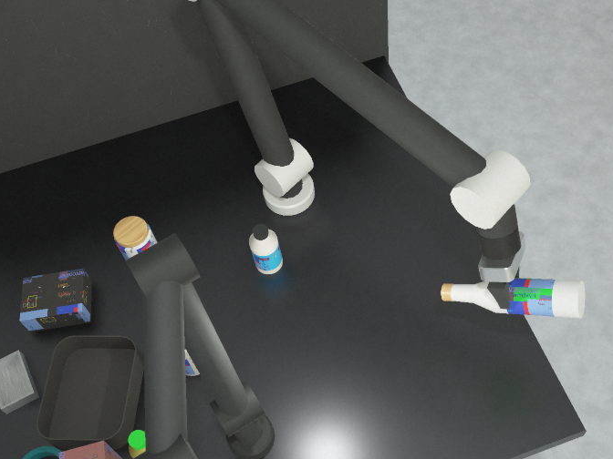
measured distance the box at (x=56, y=300) to the spot at (x=131, y=254) - 0.17 m.
measured distance the bottle at (x=265, y=249) to the tray at (x=12, y=382) - 0.55 m.
measured distance the spot at (x=428, y=365) to the spot at (x=70, y=341) - 0.68 m.
measured distance the spot at (x=270, y=126) to the spot at (x=278, y=188) - 0.15 m.
measured distance the spot at (x=134, y=146) to the spot at (x=105, y=372) - 0.56 m.
